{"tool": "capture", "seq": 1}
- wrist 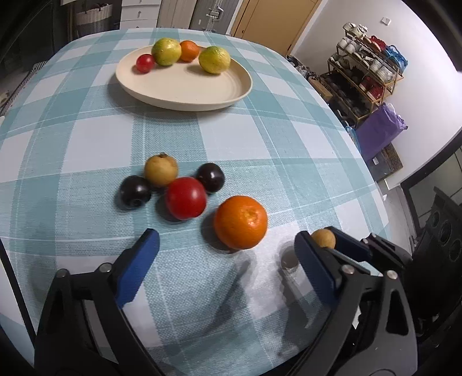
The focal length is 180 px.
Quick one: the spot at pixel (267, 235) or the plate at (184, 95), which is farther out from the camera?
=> plate at (184, 95)
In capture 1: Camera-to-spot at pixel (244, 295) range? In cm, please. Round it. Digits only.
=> 12
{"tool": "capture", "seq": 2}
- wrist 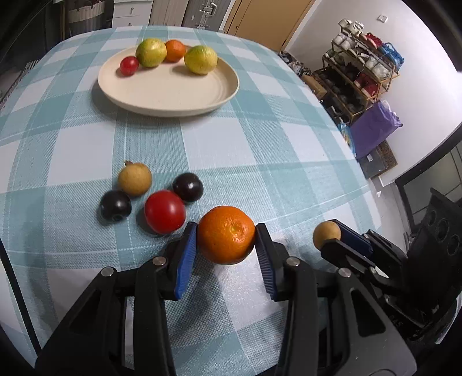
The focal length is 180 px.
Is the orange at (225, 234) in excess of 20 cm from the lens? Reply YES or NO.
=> NO
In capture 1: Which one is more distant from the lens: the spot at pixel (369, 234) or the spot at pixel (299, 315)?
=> spot at pixel (369, 234)
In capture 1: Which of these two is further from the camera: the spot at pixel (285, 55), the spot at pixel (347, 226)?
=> spot at pixel (285, 55)
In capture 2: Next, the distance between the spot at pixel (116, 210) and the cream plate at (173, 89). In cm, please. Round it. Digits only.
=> 18
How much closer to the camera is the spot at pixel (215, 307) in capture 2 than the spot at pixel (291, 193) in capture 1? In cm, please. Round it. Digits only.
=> 7
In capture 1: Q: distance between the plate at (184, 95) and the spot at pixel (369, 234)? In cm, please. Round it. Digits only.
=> 34
